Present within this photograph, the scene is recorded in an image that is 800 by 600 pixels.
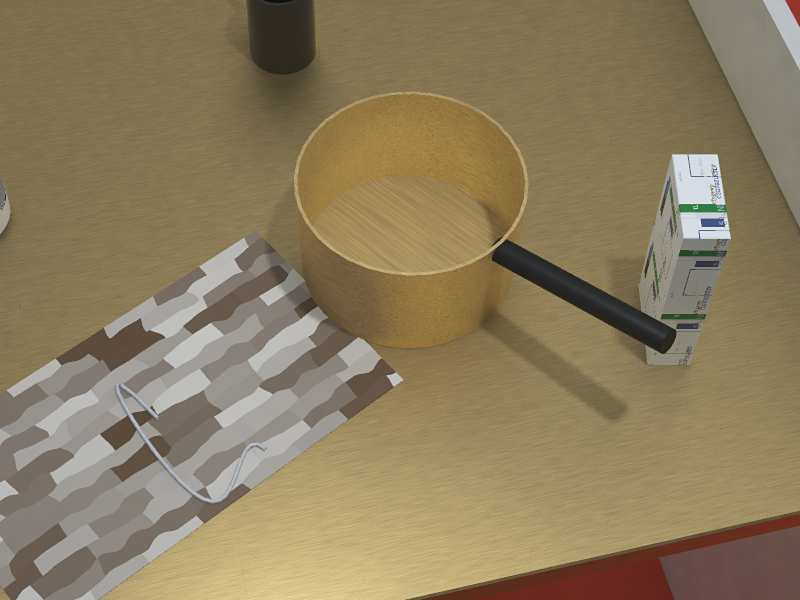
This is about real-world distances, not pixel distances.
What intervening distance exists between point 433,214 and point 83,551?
1.461 ft

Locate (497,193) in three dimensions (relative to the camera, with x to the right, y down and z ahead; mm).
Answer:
(89, -97, 1415)

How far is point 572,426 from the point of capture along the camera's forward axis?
132.1cm

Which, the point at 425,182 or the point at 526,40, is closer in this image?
the point at 425,182

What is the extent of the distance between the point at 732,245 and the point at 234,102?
498 mm

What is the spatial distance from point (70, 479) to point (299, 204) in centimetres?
29.7

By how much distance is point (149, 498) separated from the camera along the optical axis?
4.179ft

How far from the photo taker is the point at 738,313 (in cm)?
139.0

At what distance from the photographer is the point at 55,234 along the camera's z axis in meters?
1.43

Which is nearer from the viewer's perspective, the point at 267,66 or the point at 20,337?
the point at 20,337

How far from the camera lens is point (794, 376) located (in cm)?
135.3

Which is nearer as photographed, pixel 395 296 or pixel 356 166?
pixel 395 296

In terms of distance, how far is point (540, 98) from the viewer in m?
1.53

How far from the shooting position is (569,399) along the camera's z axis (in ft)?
4.38

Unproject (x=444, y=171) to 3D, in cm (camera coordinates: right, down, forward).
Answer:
(4.2, -12.0, 145.1)

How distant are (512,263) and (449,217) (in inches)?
6.90

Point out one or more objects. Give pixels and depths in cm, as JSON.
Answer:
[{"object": "box", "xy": [685, 253], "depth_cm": 122.0}]

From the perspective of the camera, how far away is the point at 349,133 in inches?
54.79
